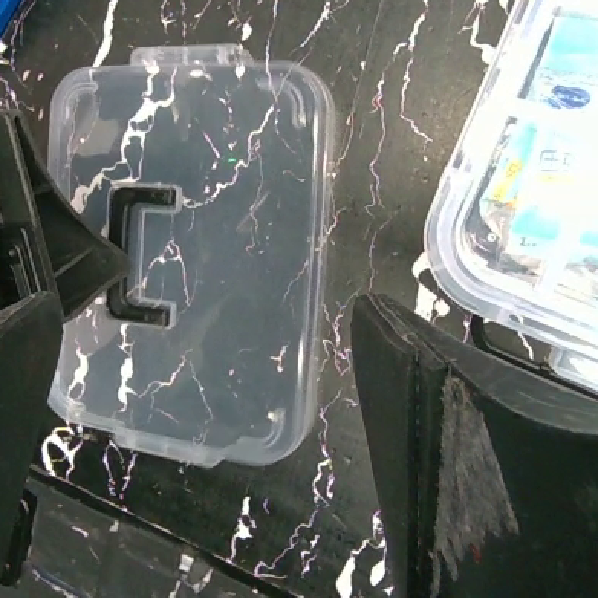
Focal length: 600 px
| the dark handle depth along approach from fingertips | 0.169 m |
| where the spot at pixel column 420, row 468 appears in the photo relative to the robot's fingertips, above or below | below |
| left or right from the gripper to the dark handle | left |
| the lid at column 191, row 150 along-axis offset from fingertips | 0.182 m |
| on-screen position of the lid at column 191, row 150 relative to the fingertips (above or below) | above |
